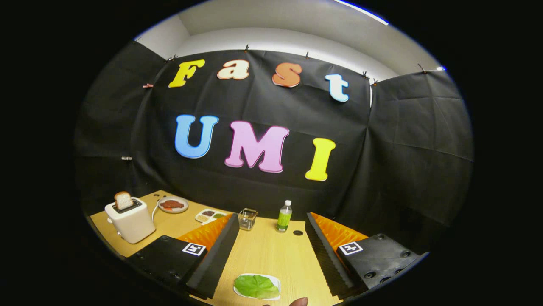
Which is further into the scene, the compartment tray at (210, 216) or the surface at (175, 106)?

The surface at (175, 106).

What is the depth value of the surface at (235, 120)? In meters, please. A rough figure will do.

0.83 meters.

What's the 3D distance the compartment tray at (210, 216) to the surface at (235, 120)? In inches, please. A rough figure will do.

27 inches.

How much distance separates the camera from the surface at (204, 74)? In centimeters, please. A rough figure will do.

78 centimeters.

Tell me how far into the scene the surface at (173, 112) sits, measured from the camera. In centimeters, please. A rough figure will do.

79 centimeters.

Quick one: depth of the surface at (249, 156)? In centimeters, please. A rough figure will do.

84 centimeters.

